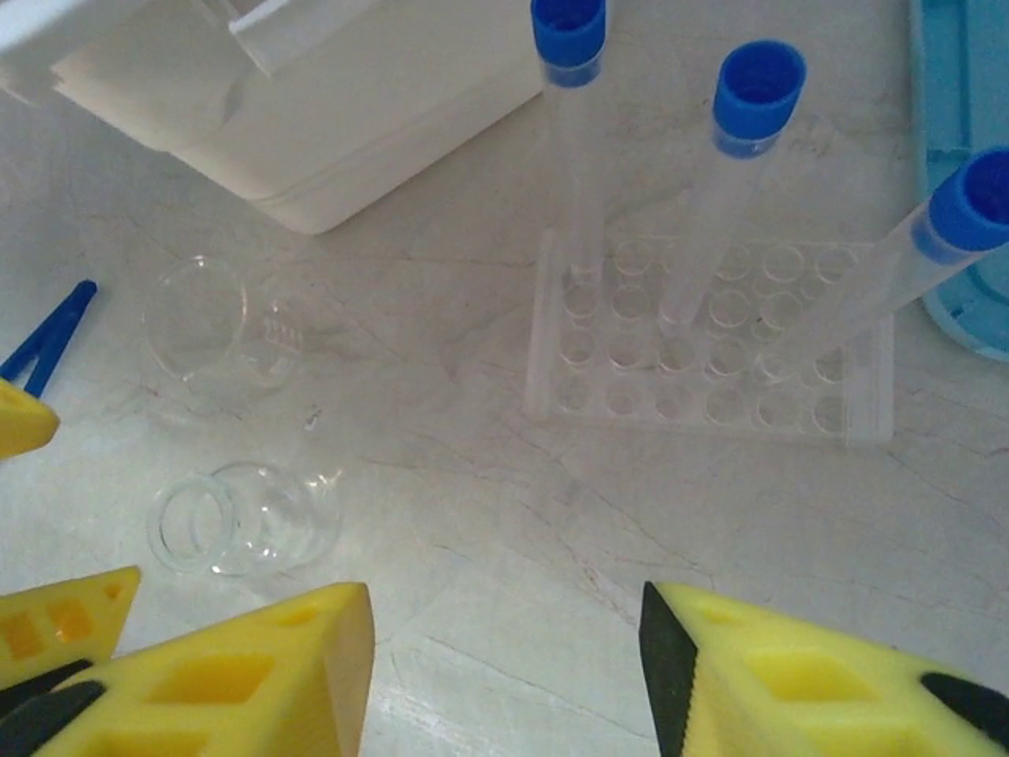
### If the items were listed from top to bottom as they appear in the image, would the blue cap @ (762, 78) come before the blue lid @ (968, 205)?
yes

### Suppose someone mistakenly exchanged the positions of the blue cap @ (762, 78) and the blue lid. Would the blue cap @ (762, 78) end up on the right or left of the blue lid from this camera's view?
right

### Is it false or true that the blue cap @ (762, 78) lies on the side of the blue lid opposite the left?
false

